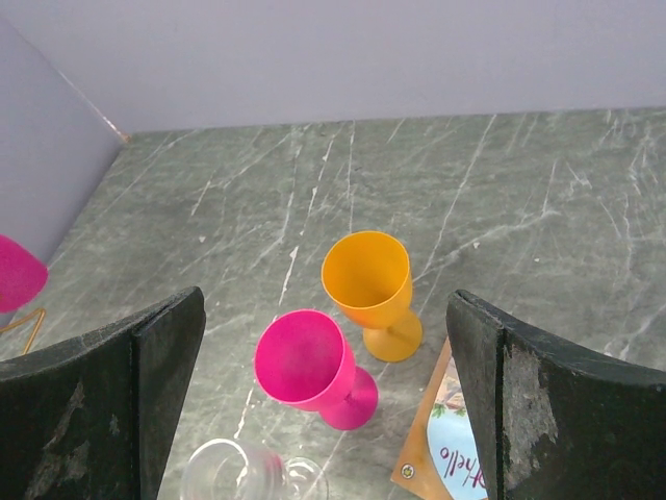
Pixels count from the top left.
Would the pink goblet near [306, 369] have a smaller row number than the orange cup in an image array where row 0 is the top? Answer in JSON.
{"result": "no"}
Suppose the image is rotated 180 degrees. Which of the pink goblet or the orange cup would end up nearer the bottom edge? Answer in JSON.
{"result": "the orange cup"}
